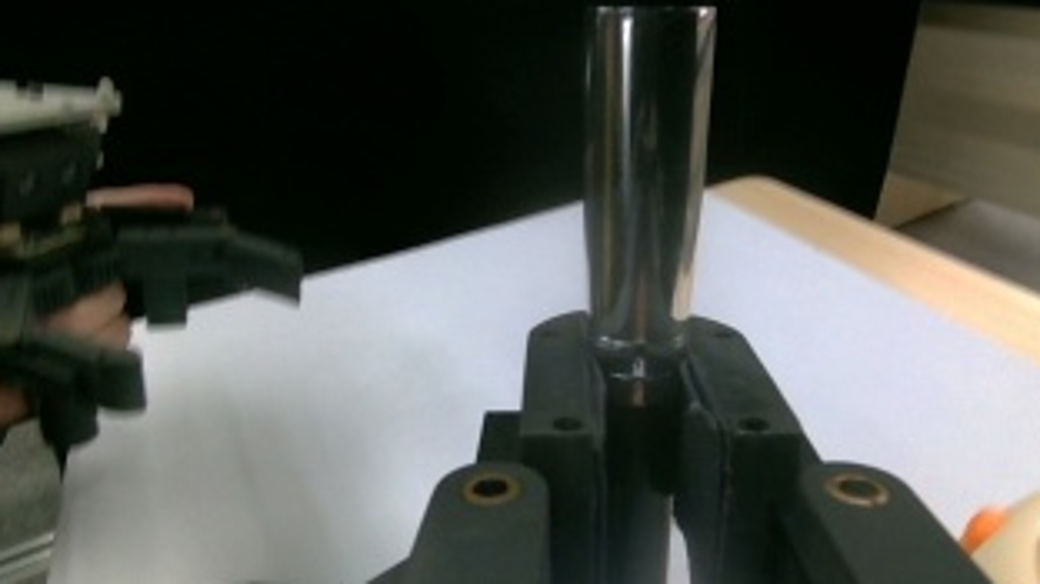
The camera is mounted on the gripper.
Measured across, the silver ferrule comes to 13 mm.
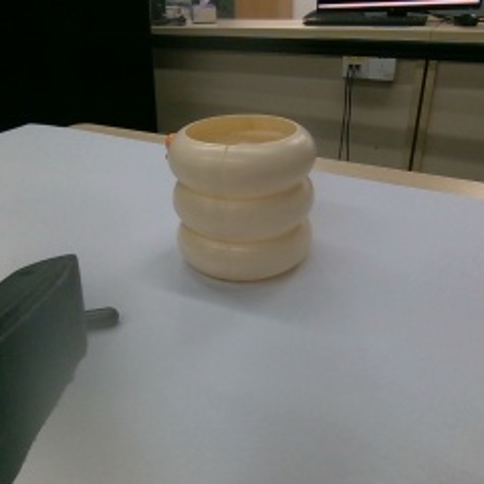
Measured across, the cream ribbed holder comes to 94 mm.
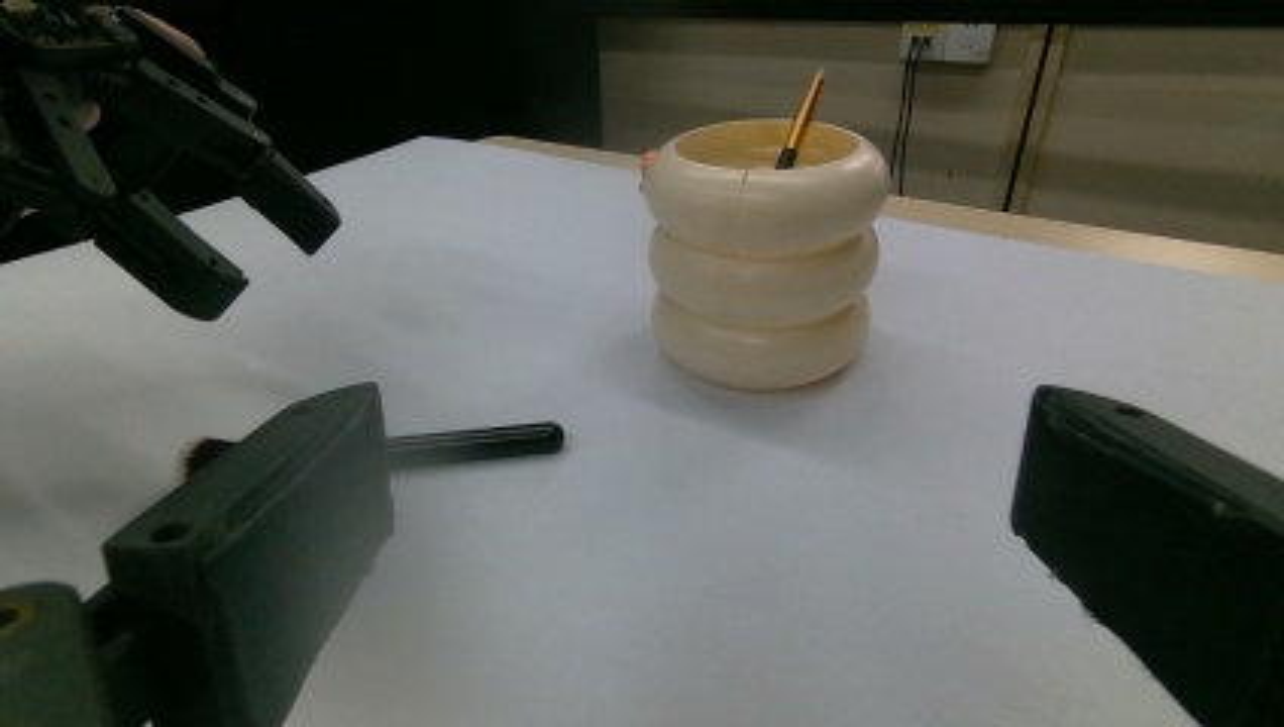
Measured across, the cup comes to 96 mm.
